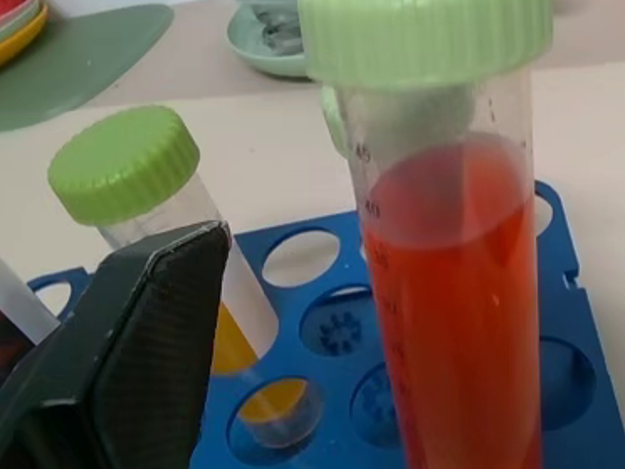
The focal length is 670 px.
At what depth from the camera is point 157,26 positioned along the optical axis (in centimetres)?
61.2

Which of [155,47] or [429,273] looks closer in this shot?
[429,273]

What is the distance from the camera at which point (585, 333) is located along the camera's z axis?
15.9cm

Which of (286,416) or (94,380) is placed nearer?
(94,380)

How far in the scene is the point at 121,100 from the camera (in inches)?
20.01

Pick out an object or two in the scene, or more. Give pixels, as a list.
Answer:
- red tube (446, 241)

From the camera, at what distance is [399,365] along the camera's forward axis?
0.346 ft

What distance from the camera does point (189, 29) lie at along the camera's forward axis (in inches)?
22.96

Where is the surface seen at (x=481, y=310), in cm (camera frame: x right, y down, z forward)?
(2.5, 1.1, 9.5)

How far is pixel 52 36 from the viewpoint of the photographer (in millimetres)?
683

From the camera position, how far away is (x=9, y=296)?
7.64 inches

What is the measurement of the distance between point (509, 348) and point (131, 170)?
0.300 feet

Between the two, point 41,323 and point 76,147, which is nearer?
point 76,147

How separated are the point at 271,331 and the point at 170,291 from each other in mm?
113

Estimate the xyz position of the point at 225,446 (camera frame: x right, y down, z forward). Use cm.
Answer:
(-2.2, 5.4, 17.3)

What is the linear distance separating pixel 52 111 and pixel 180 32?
0.129 meters

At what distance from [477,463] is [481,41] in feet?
0.220

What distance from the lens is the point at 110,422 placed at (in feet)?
0.215
